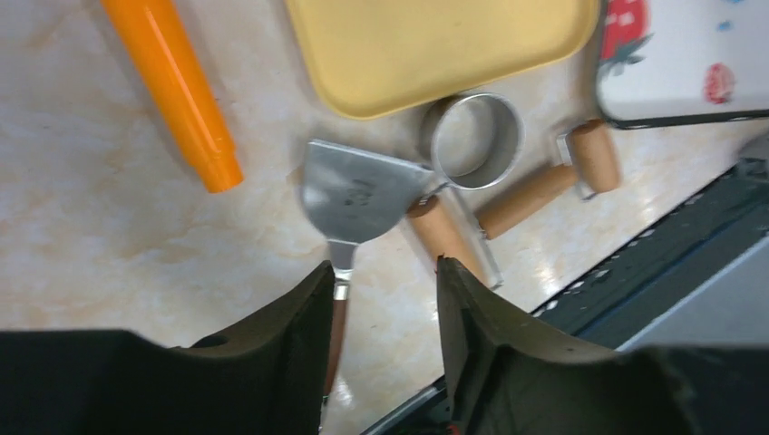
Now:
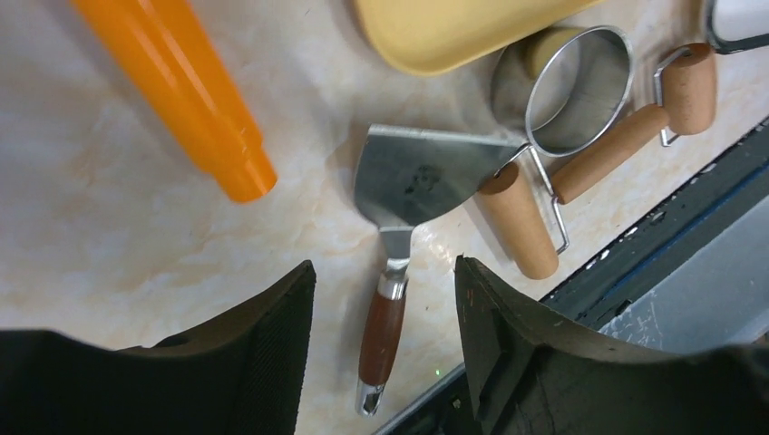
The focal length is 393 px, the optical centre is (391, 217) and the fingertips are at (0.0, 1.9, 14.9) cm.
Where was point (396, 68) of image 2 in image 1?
[335, 112]
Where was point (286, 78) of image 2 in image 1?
[259, 114]
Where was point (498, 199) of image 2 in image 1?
[422, 222]
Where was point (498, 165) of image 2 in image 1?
[419, 191]
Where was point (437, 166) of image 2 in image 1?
[367, 180]
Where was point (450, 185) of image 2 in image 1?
[381, 202]
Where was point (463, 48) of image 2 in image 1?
[391, 105]
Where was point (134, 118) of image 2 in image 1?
[154, 130]
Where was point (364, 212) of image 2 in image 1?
[314, 222]
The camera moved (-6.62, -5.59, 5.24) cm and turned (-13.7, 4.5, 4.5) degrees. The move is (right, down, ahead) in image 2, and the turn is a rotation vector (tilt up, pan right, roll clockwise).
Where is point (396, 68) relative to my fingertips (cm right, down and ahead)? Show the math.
Same point in image 1: (335, 112)
Lens distortion: small
Corrected for the turn = (335, 112) rotated by (13.7, -4.5, -4.5) degrees = (283, 6)
Parallax in x = 283 − 396 = -113 px
Pixels from centre = 283 − 391 = -108 px
Depth = (focal length × move right − pixels from centre × move ahead) / parallax = (393 × (-6.62) − (-108) × 5.24) / (-113) = (-2601.66 − (-565.92)) / (-113) = -2035.74 / (-113) = 18.0 cm
Right of the camera = (x − centre x) × depth / focal length = (396 − 391) × 18.0 / 393 = 0.2 cm
Down from the camera = (y − centre y) × depth / focal length = (68 − 217) × 18.0 / 393 = -6.8 cm
From the fingertips = (right, down, depth) − fingertips = (0.2, -6.8, 18.0) − (0.0, 1.9, 14.9) = (0.2, -8.7, 3.1) cm
Is that point where the fingertips would close? no
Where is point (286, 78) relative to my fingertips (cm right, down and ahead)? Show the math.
Same point in image 1: (259, 114)
Lens distortion: small
Corrected for the turn = (259, 114) rotated by (13.7, -4.5, -4.5) degrees = (196, 13)
Parallax in x = 196 − 286 = -90 px
Pixels from centre = 196 − 391 = -195 px
Depth = (focal length × move right − pixels from centre × move ahead) / parallax = (393 × (-6.62) − (-195) × 5.24) / (-90) = (-2601.66 − (-1021.8)) / (-90) = -1579.86 / (-90) = 17.6 cm
Right of the camera = (x − centre x) × depth / focal length = (286 − 391) × 17.6 / 393 = -4.7 cm
Down from the camera = (y − centre y) × depth / focal length = (78 − 217) × 17.6 / 393 = -6.2 cm
From the fingertips = (right, down, depth) − fingertips = (-4.7, -6.2, 17.6) − (0.0, 1.9, 14.9) = (-4.7, -8.1, 2.7) cm
Is that point where the fingertips would close? no
